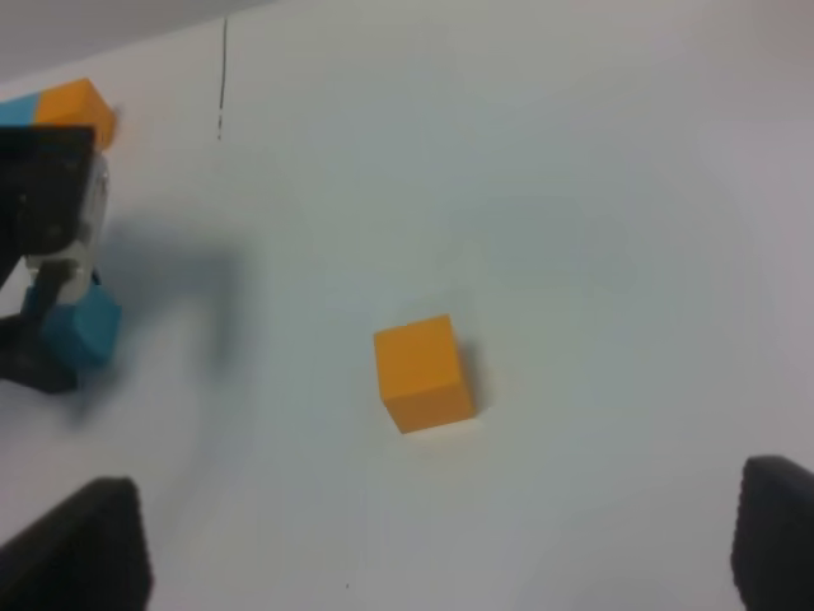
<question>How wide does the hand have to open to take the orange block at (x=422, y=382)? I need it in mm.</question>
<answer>36 mm.</answer>
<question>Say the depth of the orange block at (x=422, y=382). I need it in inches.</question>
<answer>12.6 in.</answer>
